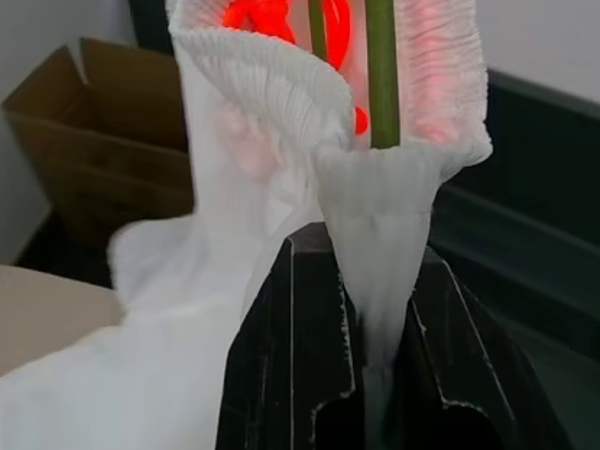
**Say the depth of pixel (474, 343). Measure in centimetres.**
Around 6.3 cm.

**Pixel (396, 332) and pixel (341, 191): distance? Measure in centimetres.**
Around 1.8 cm.

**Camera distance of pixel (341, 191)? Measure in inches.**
Around 2.6 in.

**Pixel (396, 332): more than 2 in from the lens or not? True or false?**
True.

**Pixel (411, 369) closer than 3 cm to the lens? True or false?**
False.

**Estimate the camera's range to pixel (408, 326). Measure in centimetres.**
Around 6.6 cm.

